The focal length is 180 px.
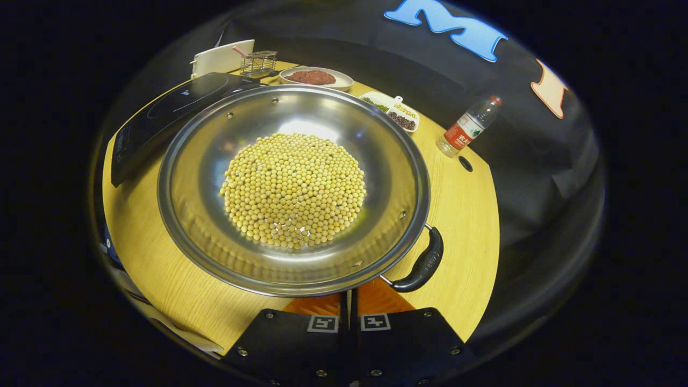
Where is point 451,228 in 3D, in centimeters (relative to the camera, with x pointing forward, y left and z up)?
(24.6, -17.4, -5.7)

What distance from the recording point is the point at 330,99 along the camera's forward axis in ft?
0.644

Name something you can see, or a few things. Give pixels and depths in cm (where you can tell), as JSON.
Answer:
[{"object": "cooktop", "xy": [161, 115]}, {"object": "round wooden table", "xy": [467, 215], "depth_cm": 27.6}, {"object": "pot", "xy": [293, 185]}]

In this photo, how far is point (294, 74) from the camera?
35.2cm

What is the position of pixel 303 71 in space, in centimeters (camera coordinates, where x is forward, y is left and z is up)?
(37.1, 12.4, 42.2)

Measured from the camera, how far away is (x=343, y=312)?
0.250ft

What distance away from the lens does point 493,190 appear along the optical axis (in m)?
0.366

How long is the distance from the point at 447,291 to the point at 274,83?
2.035 ft

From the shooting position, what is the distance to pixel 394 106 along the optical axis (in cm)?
39.2

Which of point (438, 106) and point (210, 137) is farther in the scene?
point (438, 106)

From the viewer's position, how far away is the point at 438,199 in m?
0.272

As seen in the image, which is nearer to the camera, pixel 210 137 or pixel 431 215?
pixel 210 137

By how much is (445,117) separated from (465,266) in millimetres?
484

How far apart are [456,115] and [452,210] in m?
0.376

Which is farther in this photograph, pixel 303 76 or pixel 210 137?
pixel 303 76

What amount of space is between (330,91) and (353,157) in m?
0.111

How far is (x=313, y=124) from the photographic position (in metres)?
0.212

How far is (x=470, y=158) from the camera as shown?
40.7 cm
